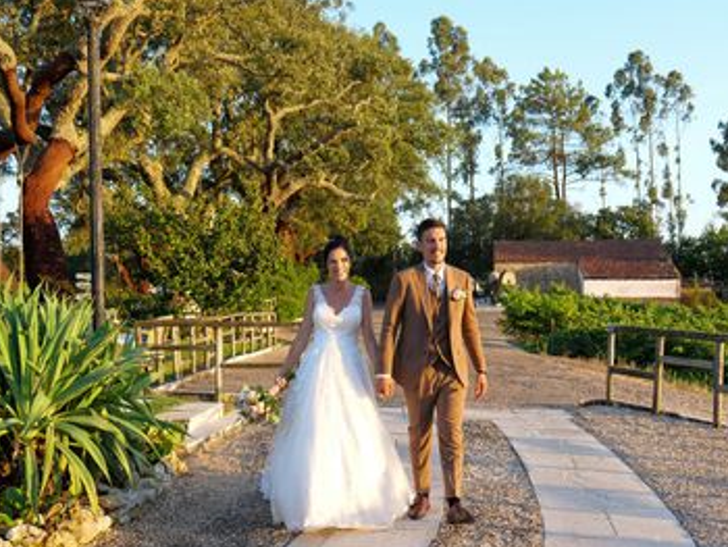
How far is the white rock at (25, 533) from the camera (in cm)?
466.4
